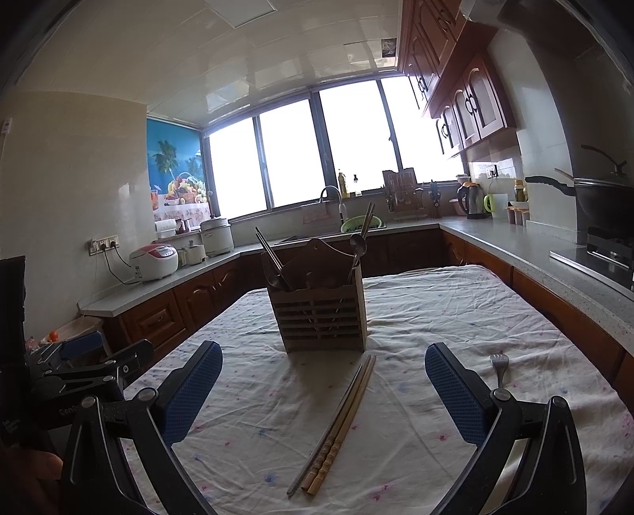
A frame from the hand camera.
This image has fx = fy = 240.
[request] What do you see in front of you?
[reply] A kitchen with a cloth-covered table holding a utensil holder, chopsticks and a fork, surrounded by counters, cabinets and bright windows.
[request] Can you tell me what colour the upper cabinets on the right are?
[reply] Reddish brown
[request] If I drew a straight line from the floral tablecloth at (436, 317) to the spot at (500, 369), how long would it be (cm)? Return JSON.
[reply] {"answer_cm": 19}
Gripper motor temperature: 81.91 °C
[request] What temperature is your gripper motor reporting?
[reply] 81.91 °C
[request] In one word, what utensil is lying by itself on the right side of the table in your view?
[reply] Fork
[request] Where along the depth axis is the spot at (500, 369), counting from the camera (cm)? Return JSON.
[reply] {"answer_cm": 23}
